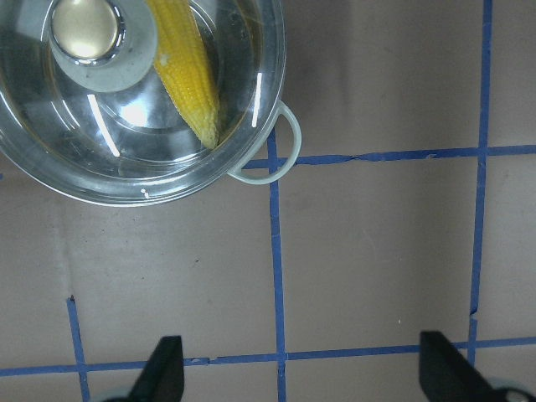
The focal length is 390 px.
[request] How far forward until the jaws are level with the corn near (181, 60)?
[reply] 177 mm
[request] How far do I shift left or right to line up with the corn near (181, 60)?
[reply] left 85 mm
